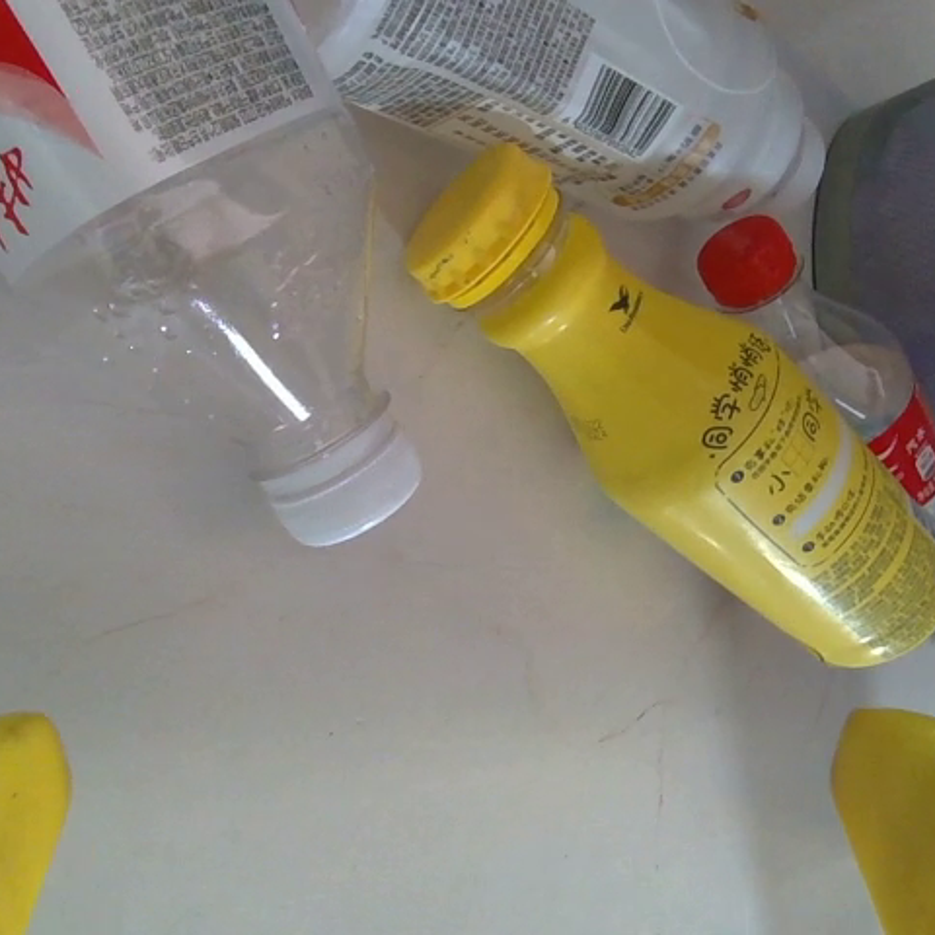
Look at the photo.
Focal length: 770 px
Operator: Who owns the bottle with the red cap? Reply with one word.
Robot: Unknown
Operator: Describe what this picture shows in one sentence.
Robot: Several plastic drink bottles, including a yellow one and some clear ones, lie on a pale surface, with two yellow gripper fingertips at the lower edges.
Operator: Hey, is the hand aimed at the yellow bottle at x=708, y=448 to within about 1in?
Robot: No.
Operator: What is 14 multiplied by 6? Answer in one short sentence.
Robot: 14 multiplied by 6 is 84.
